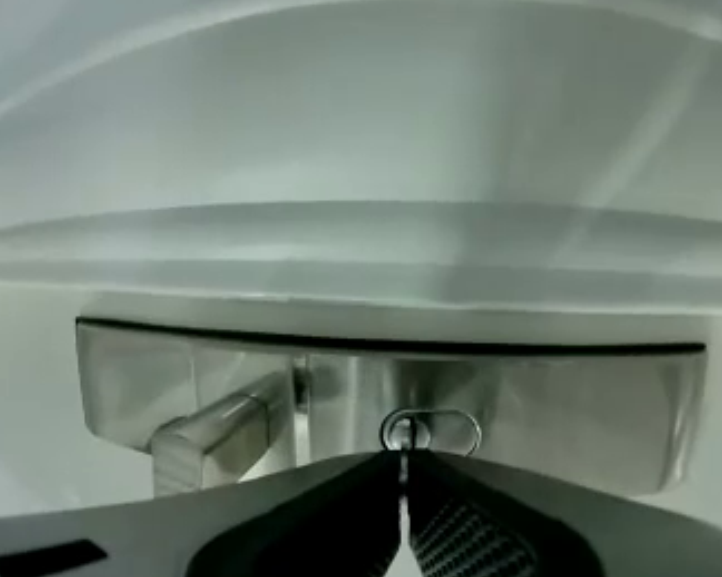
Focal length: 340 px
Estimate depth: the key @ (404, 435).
About 13cm.
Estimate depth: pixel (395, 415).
About 13cm.
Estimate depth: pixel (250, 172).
About 11cm.
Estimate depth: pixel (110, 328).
About 16cm.
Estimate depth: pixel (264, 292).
About 12cm.
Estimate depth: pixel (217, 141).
About 11cm.
